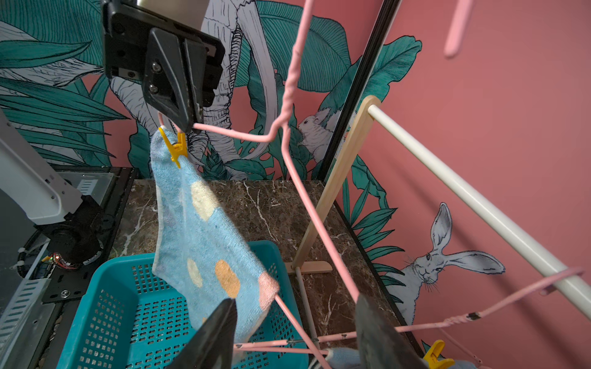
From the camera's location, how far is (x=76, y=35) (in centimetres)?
47.2

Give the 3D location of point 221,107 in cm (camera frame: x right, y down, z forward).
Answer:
(-22.7, -24.4, 65.4)

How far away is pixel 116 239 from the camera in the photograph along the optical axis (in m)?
0.522

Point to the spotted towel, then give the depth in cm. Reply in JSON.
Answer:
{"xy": [197, 229], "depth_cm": 23.8}

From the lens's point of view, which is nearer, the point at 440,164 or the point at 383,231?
the point at 440,164

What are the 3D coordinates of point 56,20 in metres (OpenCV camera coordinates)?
(-0.513, -0.343, 0.450)

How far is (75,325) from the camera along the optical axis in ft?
1.028

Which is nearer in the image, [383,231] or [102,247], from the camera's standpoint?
[102,247]

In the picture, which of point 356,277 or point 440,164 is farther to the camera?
point 356,277

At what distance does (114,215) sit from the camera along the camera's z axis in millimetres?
569

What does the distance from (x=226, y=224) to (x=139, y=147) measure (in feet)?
2.137

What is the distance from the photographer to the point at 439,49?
1.646 feet

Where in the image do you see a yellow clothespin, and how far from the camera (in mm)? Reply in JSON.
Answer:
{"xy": [173, 145], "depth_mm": 241}

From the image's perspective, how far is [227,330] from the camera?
81 millimetres

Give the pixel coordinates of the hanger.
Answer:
(288, 96)

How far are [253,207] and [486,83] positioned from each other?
0.661 m

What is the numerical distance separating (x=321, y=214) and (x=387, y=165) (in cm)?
33.0

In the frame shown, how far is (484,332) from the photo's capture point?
419 millimetres

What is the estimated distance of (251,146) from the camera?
2.546ft

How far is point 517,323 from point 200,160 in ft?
2.945
